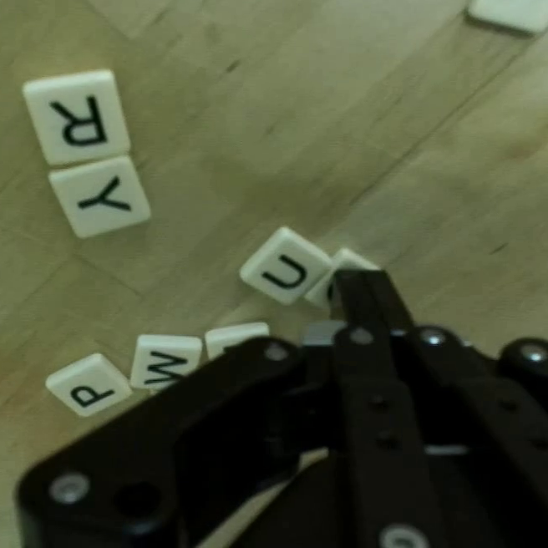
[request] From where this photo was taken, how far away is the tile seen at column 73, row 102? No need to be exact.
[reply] 13 centimetres
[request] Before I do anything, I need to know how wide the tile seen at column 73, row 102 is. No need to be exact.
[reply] 2 centimetres
